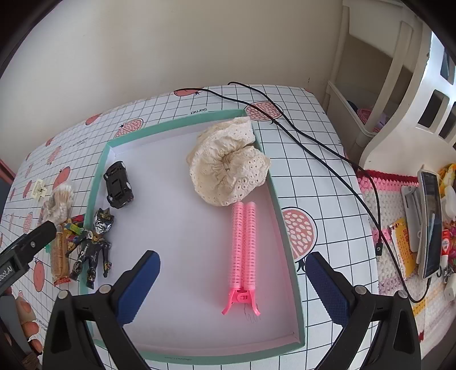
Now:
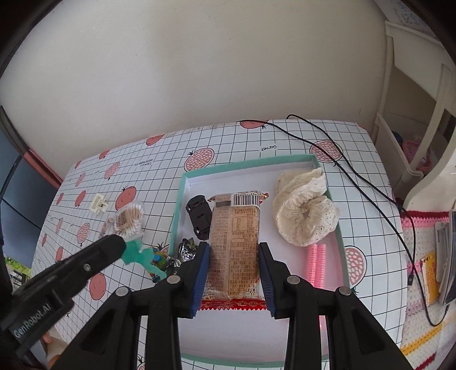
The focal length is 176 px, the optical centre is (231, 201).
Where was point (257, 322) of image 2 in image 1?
[179, 303]
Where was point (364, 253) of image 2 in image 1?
[312, 216]
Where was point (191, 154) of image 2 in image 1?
[122, 126]
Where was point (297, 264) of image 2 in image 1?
[221, 230]
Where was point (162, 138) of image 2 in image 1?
[100, 116]
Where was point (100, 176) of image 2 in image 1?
[44, 163]
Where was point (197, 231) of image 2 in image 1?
[110, 198]
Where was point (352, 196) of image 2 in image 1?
[292, 153]
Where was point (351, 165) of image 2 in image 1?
[293, 123]
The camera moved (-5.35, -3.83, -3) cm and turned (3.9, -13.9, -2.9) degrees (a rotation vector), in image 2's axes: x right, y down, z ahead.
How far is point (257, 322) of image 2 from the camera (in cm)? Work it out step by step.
Same point in image 1: (179, 303)
Lens distortion: too large to triangulate
Depth by eye ≈ 17.9 cm
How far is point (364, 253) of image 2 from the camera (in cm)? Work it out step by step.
Same point in image 1: (312, 216)
Lens distortion: too large to triangulate
Depth by eye ≈ 18.5 cm
